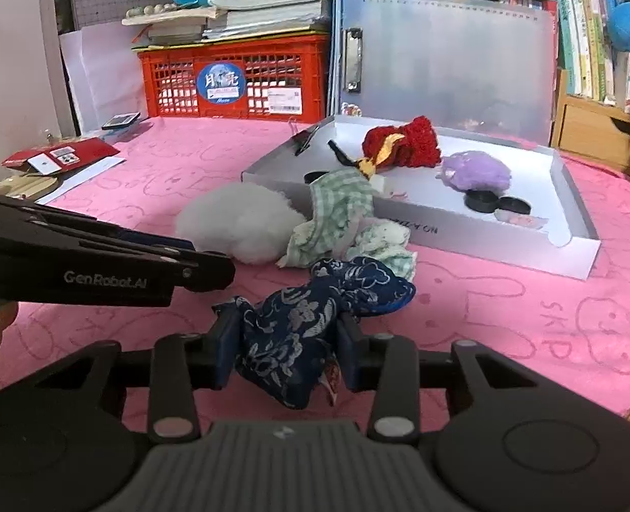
[INFO] the navy floral pouch @ (304, 316) distance from viewpoint: 131 millimetres
[INFO] Distance (the navy floral pouch @ (304, 316), the spot at pixel (532, 265)): 205 millimetres
[INFO] sensor-to-spot at pixel (46, 74) distance: 449 millimetres
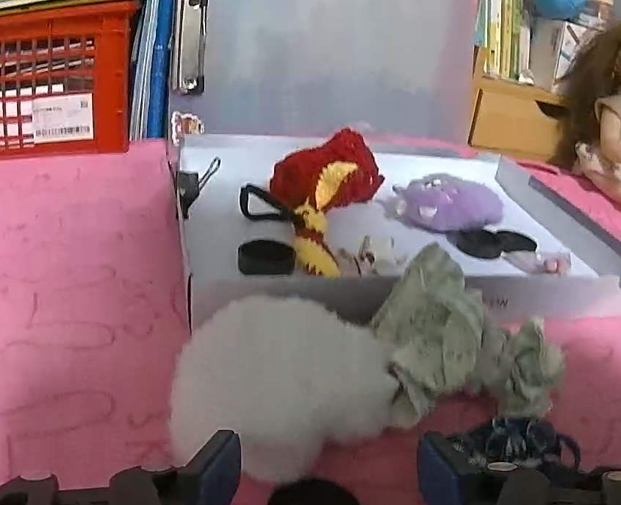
[INFO] the white fluffy ball @ (280, 391) distance from viewpoint: 182 millimetres
[INFO] Distance (the green-white crumpled cloth @ (438, 339), the purple plush @ (449, 203)): 191 millimetres
[INFO] sensor-to-white shallow box @ (578, 229) distance: 401 millimetres
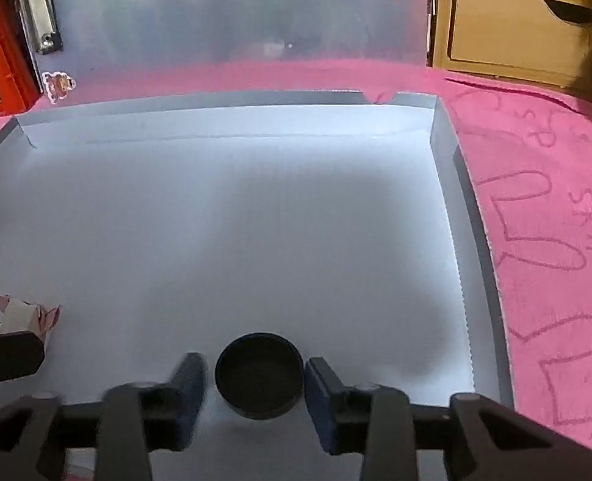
[INFO] the open grey file box @ (459, 210) distance from viewpoint: 215 millimetres
[INFO] Distance (the spot at pixel (115, 452), the black round cap @ (259, 375)): 95 millimetres
[INFO] sensor-to-spot at pixel (430, 237) distance: 224 millimetres
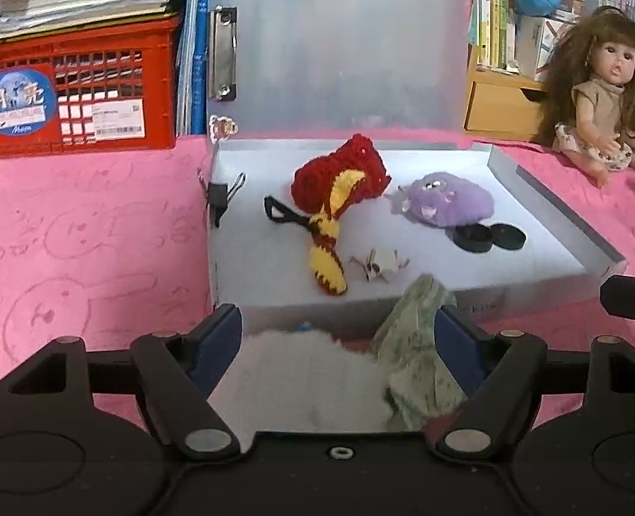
[INFO] the purple plush @ (446, 201) distance from viewpoint: 343 millimetres
[INFO] Distance (the red crate @ (34, 92), the purple plush @ (446, 201)): 444 millimetres
[INFO] sensor-to-shallow white box @ (549, 211) distance: 374 millimetres
